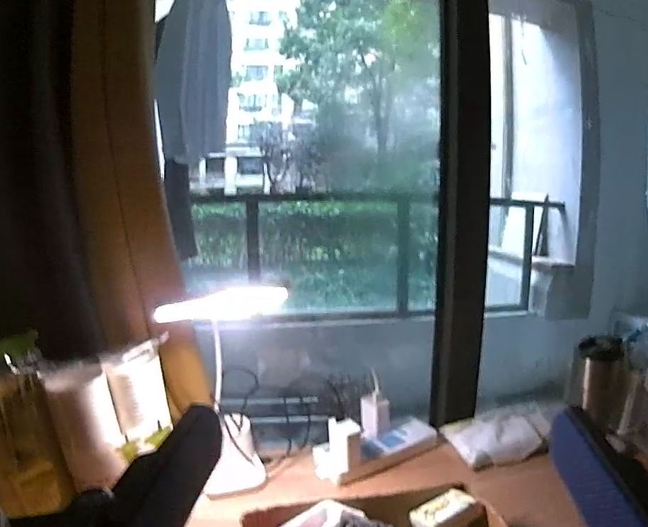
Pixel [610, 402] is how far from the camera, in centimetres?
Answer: 56.0cm
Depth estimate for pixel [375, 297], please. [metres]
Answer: 0.761m
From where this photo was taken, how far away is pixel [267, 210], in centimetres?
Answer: 71.1cm
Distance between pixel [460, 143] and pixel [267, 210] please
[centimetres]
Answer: 33.7cm
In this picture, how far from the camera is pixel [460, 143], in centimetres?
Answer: 67.6cm
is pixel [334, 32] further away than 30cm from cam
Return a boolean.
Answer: True
